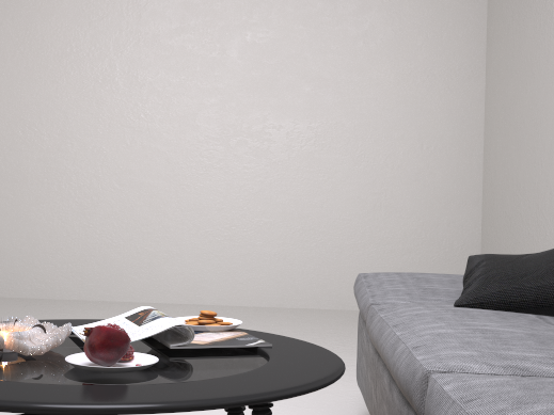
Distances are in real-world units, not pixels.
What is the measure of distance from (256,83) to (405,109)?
1059 mm

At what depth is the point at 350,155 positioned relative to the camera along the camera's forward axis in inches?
261

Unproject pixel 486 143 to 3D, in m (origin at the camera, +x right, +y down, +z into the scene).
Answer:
(1.45, -0.45, 6.55)

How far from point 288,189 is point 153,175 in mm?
953

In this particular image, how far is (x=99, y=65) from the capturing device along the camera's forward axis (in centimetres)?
661

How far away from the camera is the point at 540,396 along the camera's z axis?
5.10 ft

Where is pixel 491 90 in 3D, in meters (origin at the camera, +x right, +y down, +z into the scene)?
(1.47, -0.80, 6.42)

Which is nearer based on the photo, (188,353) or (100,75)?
(188,353)

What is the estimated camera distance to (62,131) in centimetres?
661

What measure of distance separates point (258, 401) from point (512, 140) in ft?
15.1

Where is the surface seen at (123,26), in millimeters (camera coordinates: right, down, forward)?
(-1085, -1279, 6602)

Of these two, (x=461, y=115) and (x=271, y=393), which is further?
(x=461, y=115)

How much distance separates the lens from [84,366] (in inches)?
65.4

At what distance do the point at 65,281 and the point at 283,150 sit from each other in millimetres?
1763

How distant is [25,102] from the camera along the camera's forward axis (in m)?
6.61

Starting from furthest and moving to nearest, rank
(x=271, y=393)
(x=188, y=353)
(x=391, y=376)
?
(x=391, y=376)
(x=188, y=353)
(x=271, y=393)

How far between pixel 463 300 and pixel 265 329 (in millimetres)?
2928

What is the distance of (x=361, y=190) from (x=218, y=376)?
4995 millimetres

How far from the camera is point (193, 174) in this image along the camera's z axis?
260 inches

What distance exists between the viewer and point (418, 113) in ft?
21.7

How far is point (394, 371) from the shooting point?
2.20m

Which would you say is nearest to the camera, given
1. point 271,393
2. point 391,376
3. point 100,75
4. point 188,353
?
point 271,393

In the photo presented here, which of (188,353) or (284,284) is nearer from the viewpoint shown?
(188,353)
